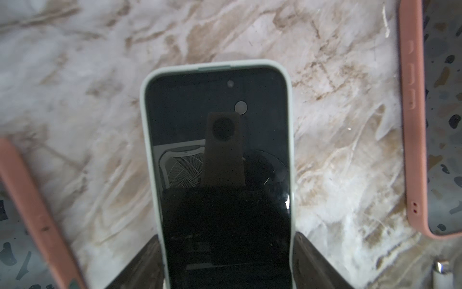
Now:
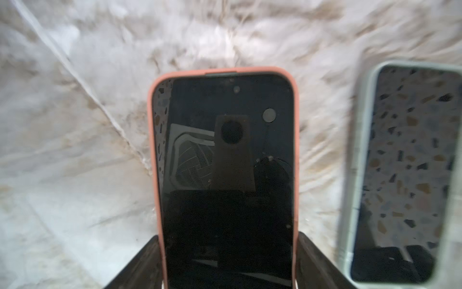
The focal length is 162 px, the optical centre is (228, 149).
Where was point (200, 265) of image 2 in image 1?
moved
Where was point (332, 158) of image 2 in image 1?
[132, 181]
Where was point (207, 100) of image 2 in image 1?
moved
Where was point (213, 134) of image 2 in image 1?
moved
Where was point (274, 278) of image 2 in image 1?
moved
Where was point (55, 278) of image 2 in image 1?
out of view
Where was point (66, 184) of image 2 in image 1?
out of view
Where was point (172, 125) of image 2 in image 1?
moved
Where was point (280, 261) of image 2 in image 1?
moved
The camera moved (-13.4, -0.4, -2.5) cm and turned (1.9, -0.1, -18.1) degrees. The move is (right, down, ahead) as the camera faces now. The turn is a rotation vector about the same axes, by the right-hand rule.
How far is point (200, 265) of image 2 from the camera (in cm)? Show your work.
In image 1: it moved, so can't triangulate
Estimated depth ≈ 8.2 cm
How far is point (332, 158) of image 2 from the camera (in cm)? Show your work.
In image 1: (132, 181)
Lens distortion: small
Corrected for the turn = (132, 181) rotated by (-1.9, 0.1, 18.1) degrees = (126, 155)
Shift in x = 126 - 332 = -206 px
Pixels from centre = 126 - 228 = -102 px
Depth = (focal length × move right - pixels from centre × move ahead) / shift = (162 × (-13.4) - (-102) × (-2.5)) / (-206) = (-2170.8 - 255) / (-206) = -2425.8 / (-206) = 11.8 cm
